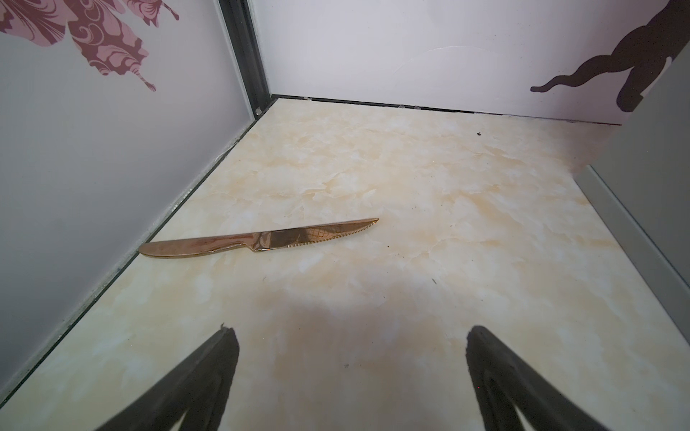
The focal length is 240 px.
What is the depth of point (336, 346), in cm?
16.5
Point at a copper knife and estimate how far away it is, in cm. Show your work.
Pixel: (261, 239)
Edge pixels: (140, 253), (364, 229)
Span in the image = √((364 - 140)² + (253 - 229)²) = 225 px
Actual span ≈ 20.2 cm
Depth = focal length × actual span / span in the image = 240 × 20.2 / 225 = 21.5 cm
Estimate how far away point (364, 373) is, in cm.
15.5
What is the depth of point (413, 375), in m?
0.153
